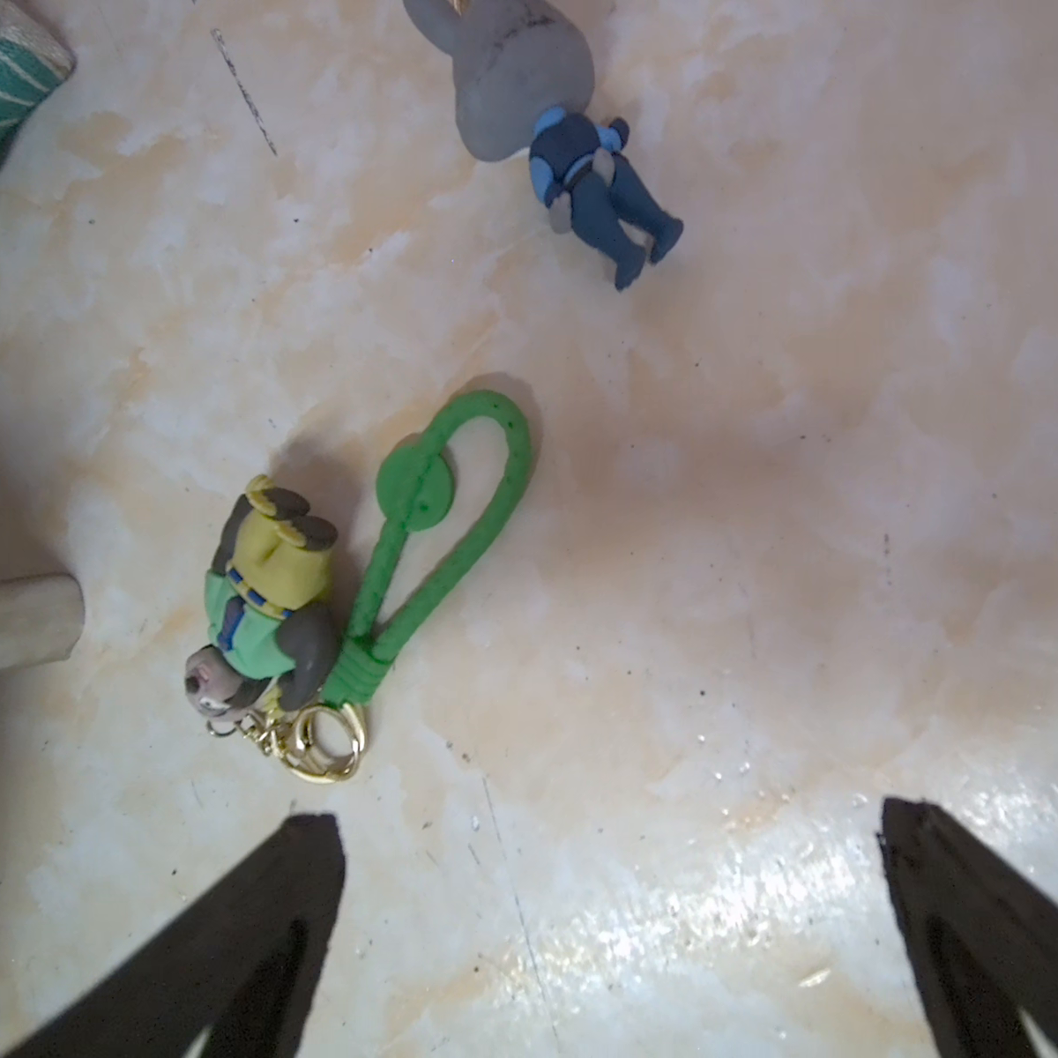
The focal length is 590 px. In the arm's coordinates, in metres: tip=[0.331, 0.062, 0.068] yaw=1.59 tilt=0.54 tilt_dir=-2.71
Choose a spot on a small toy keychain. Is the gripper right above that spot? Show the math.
Small toy keychain: pixel (276, 659)
Spot straight below the gripper: (665, 739)
Gap right in the picture ≈ -0.101 m
Gap up in the picture ≈ 0.017 m
Picture right, in the arm's axes = (cos(yaw), sin(yaw)) = (cos(1.59), sin(1.59)) = (-0.019, 1.000)
Picture up, in the arm's axes = (-sin(yaw), cos(yaw)) = (-1.000, -0.019)
Move = gap right × picture right + gap up × picture up = -0.101 × (-0.019, 1.000) + 0.017 × (-1.000, -0.019) = (-0.015, -0.101) m
New position = tip + move = (0.331, 0.062) + (-0.015, -0.101) = (0.316, -0.039) m
Distance to move = √((-0.015)² + (-0.101)²) = 0.102 m
Lined up (within 0.02 m)? 0.102 ≥ 0.02, so no
